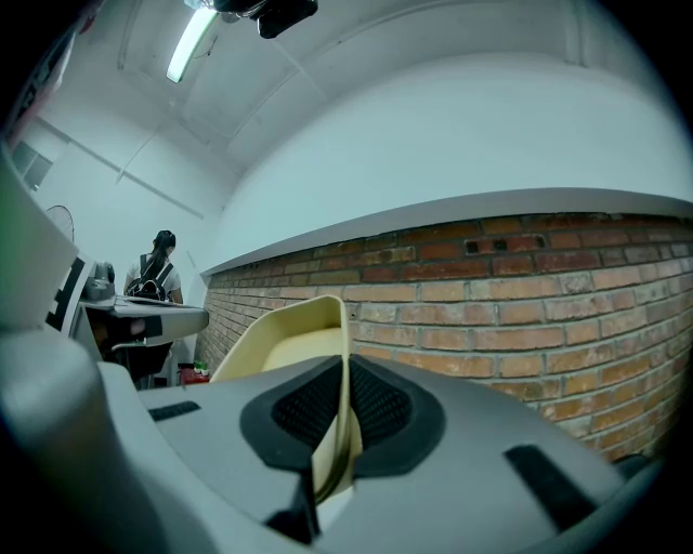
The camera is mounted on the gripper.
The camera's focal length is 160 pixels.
The range from the camera to the spot at pixel (x=328, y=291) is 560 mm.
The spot at pixel (x=274, y=203) is farther from the camera than the spot at pixel (x=472, y=228) by 390 mm.
Looking at the spot at pixel (x=282, y=333) and the spot at pixel (x=404, y=136), what sits nearer the lens is the spot at pixel (x=282, y=333).
